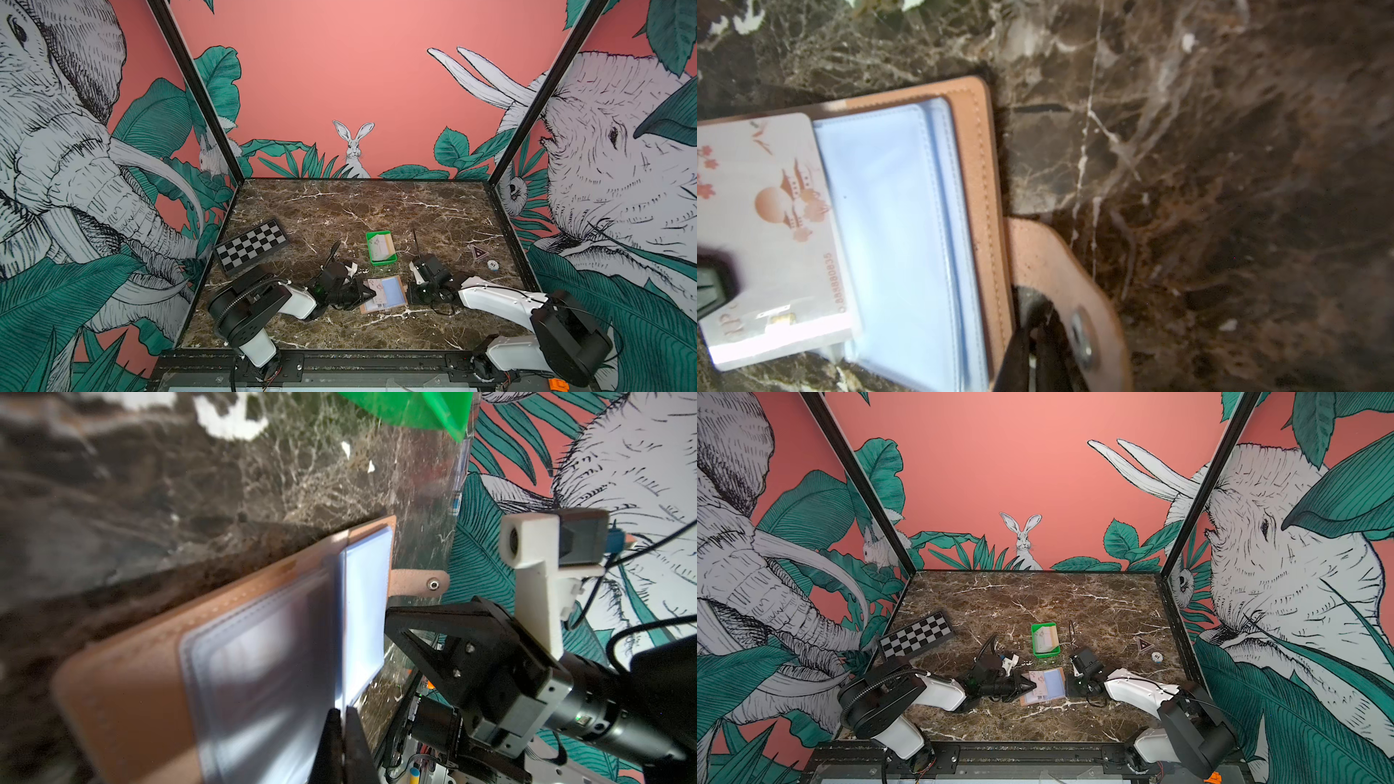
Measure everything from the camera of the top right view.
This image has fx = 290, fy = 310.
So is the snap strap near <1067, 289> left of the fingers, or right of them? right
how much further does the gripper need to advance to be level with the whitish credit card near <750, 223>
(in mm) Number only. 25
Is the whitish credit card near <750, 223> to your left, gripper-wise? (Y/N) Y
